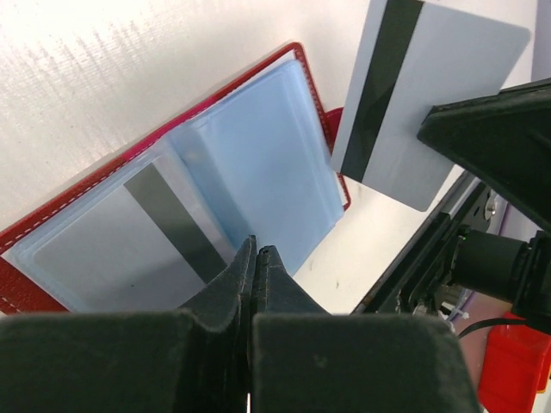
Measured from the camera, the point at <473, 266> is 32.9 centimetres away.
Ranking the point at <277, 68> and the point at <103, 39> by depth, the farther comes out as the point at <277, 68>.
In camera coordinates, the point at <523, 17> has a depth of 38.0 centimetres.
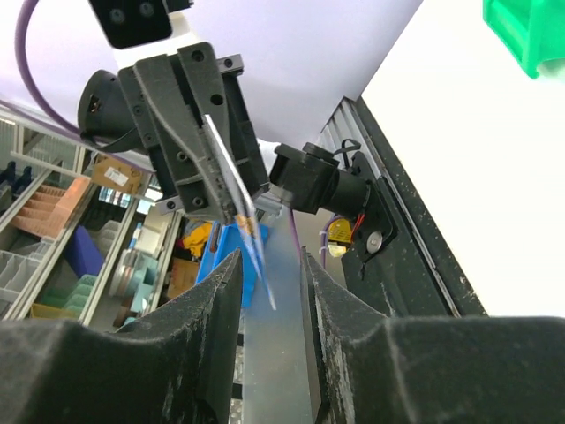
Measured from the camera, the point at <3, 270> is 206.0 centimetres away.
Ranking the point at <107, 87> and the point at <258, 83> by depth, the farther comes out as the point at <258, 83>.
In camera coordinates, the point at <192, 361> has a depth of 6.9 centimetres.
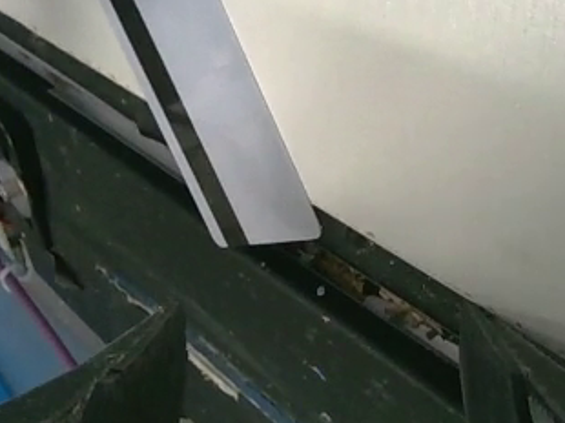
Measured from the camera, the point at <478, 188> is 12.2 centimetres away.
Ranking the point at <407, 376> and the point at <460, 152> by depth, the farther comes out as the point at <407, 376>.
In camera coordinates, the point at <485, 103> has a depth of 11.3 centimetres.
